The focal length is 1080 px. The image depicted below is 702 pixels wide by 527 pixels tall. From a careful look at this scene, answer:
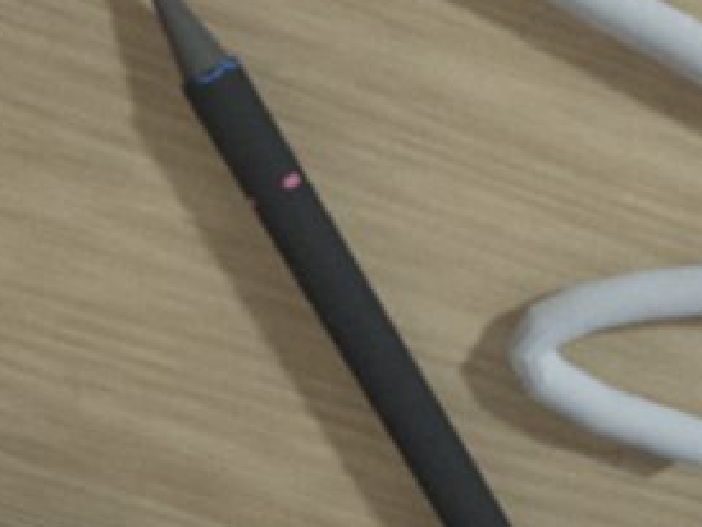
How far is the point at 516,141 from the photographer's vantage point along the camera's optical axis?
5.59 inches

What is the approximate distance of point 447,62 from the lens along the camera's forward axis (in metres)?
0.14

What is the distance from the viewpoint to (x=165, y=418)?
0.16 meters

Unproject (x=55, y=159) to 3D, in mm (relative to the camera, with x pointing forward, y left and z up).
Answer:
(149, 40, 14)

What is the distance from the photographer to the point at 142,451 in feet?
0.53

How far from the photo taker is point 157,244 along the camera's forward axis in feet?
0.50

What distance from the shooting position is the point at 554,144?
0.465 ft

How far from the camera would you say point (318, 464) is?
0.16 metres

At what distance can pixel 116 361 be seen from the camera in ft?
0.51

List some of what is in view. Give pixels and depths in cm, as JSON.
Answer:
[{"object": "pen", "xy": [349, 310], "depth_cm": 14.2}]

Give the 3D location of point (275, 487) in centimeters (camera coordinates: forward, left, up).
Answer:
(16.0, 1.1, -3.2)
